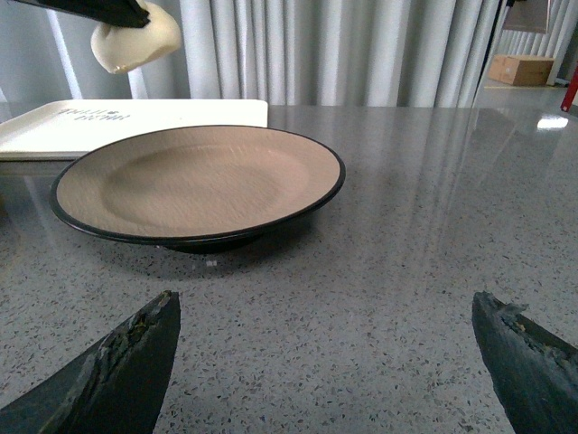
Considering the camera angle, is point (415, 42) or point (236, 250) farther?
point (415, 42)

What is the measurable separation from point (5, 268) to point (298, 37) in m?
0.566

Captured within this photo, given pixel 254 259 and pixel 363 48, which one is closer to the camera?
pixel 254 259

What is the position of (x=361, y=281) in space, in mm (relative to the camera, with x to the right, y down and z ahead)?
(49, 41, 243)

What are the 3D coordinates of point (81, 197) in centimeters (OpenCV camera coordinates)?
(-14.8, -1.7, 25.5)

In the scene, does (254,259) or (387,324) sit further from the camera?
(254,259)

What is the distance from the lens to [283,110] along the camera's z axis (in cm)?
66.0

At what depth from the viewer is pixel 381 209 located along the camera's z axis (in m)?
0.335

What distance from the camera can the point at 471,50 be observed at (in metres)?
0.657

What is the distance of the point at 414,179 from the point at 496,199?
3.29 inches

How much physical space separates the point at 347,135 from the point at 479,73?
340mm

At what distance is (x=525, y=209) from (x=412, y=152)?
16.9 cm

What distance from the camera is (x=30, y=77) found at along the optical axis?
0.694 meters

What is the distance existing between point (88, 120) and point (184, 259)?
441mm

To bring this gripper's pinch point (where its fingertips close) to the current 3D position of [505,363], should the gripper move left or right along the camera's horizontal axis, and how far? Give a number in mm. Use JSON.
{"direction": "right", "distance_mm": 44}

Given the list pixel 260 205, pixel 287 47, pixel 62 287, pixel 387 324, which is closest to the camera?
pixel 387 324

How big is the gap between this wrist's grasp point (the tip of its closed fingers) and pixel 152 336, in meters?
0.044

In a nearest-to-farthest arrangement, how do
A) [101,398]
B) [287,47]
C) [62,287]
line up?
[101,398] → [62,287] → [287,47]

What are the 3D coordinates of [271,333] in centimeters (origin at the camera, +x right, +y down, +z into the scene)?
(-1.0, 6.3, 20.2)

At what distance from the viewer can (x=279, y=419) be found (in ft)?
0.524

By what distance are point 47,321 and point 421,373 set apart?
0.692 feet

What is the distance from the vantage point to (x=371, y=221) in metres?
0.314

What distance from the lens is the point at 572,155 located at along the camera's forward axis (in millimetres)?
475

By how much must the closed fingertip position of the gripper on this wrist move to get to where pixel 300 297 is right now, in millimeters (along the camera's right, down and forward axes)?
(-1, 25, 128)

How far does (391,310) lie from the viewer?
22.0 cm

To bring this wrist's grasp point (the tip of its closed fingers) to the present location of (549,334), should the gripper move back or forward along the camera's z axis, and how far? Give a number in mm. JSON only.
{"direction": "back", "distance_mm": 21}

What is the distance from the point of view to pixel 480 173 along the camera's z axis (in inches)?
16.42
